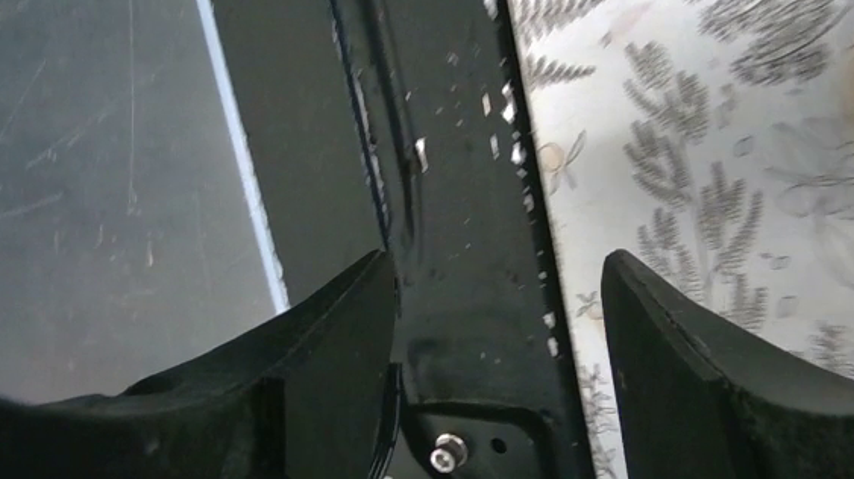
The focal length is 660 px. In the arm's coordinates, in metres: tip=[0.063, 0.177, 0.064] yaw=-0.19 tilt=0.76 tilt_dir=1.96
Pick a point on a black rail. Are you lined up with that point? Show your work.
Black rail: at (443, 193)
Where the gripper would land, going straight down: (594, 194)
Gap right in the picture ≈ -0.054 m
Gap up in the picture ≈ -0.005 m
Picture right, in the arm's axes = (cos(yaw), sin(yaw)) = (cos(-0.19), sin(-0.19)) = (0.982, -0.189)
Picture up, in the arm's axes = (-sin(yaw), cos(yaw)) = (0.189, 0.982)
Move = gap right × picture right + gap up × picture up = -0.054 × (0.982, -0.189) + (-0.005) × (0.189, 0.982) = (-0.054, 0.005) m
New position = tip + move = (0.063, 0.177) + (-0.054, 0.005) = (0.009, 0.182) m
Length of the move = √((-0.054)² + 0.005²) = 0.054 m
Lined up (within 0.02 m)? 0.054 ≥ 0.02, so no
